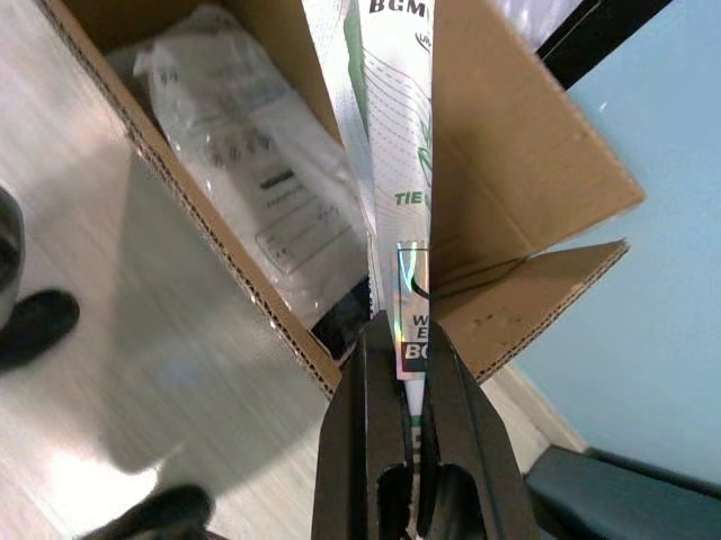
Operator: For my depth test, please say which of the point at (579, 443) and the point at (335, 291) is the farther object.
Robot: The point at (579, 443).
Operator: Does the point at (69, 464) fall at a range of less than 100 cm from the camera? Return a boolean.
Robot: True
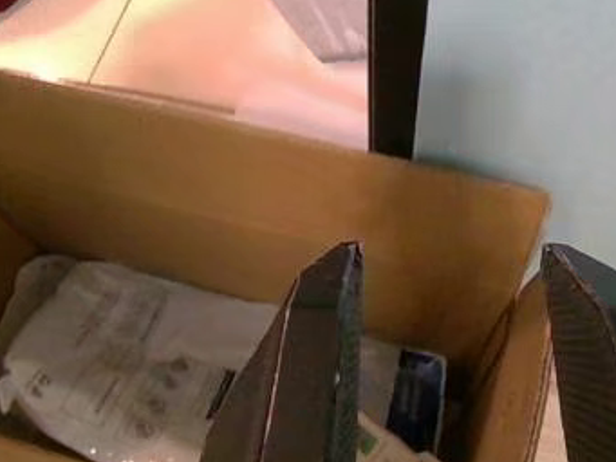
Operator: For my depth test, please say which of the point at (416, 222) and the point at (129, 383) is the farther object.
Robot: The point at (129, 383).
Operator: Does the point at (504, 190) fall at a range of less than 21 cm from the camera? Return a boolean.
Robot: False
